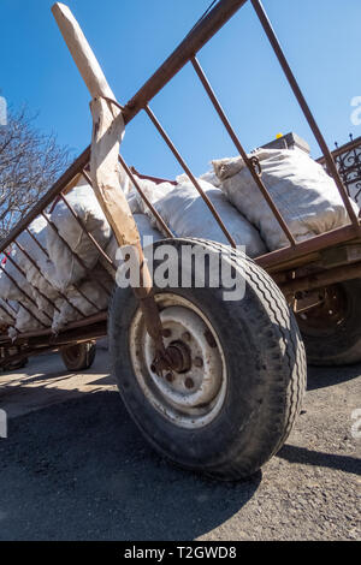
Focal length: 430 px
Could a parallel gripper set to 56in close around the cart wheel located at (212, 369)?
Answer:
yes
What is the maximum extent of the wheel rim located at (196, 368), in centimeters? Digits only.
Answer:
41.4
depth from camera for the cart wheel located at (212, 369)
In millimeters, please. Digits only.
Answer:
1200
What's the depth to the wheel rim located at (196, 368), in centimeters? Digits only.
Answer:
127.3
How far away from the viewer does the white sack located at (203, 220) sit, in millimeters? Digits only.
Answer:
1571
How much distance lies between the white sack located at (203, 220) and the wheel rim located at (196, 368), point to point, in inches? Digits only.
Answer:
22.5
